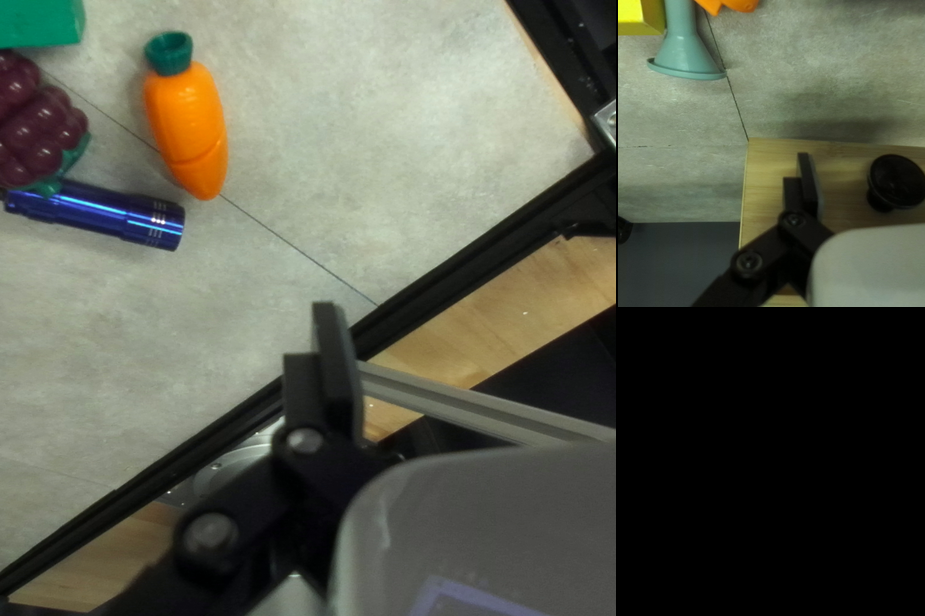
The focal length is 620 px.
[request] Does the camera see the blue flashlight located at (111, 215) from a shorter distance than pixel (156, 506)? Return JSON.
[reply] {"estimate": true}
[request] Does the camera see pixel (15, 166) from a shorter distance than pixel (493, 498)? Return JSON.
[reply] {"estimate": false}
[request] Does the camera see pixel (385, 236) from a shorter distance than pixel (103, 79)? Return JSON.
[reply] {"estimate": false}
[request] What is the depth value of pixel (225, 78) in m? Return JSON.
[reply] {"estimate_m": 0.290}
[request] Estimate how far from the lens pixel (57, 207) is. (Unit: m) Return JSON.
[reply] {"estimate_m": 0.301}
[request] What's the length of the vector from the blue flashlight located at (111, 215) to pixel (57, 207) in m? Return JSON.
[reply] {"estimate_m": 0.026}
